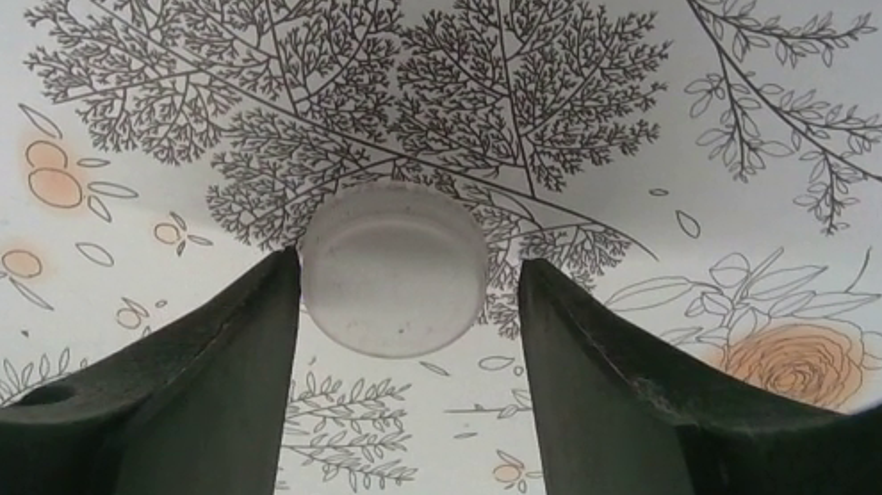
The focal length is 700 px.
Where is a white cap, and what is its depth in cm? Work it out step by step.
Location: (391, 269)
Endpoints: (302, 269), (487, 269)
Size in pixels = 487 - 302 = 185 px
Real size ≈ 3.8 cm
Depth = focal length * real size / size in pixels = 700 * 3.8 / 185 = 14.4 cm
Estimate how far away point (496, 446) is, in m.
0.19
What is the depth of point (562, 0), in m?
0.13
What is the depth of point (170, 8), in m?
0.13
